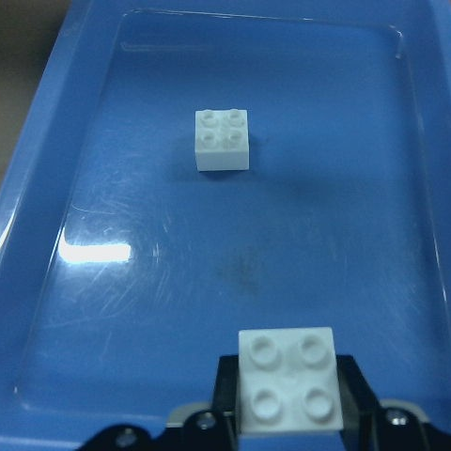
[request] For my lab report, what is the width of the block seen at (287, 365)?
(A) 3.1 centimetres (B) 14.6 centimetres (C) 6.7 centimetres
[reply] (A)
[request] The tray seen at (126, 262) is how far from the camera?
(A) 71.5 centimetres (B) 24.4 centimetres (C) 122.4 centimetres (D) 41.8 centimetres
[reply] (B)
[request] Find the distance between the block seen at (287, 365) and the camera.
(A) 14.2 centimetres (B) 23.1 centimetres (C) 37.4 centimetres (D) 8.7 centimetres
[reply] (A)
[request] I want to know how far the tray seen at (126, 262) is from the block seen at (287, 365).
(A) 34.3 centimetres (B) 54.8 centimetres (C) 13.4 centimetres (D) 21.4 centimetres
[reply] (C)
